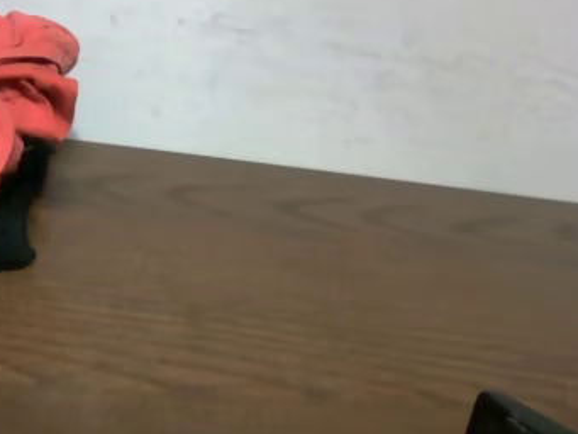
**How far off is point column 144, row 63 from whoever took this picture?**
About 56.2 cm

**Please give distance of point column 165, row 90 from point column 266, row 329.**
About 31.0 cm

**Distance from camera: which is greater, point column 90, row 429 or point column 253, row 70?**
Point column 253, row 70

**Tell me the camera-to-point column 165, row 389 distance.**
About 31.8 cm

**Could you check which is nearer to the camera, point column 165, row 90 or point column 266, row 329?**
Point column 266, row 329

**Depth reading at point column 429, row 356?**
About 41.5 cm

